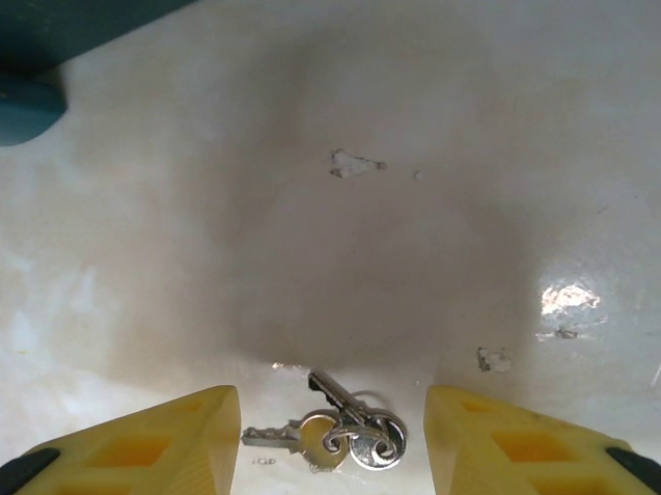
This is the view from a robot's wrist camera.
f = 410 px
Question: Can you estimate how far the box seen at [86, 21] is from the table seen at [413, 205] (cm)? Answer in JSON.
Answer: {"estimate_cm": 7.6}

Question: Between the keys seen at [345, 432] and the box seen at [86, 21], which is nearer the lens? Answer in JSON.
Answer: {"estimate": "box"}

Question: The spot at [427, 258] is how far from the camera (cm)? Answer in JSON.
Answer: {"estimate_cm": 8.8}

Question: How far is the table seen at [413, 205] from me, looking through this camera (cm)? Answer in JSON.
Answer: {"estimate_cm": 8.6}

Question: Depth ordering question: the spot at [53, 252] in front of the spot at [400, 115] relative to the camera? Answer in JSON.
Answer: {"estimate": false}

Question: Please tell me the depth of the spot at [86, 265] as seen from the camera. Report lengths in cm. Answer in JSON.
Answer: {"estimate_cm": 10.8}

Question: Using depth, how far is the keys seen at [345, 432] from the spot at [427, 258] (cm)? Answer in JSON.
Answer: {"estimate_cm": 5.1}

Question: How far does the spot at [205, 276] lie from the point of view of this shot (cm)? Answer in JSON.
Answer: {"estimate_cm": 10.1}

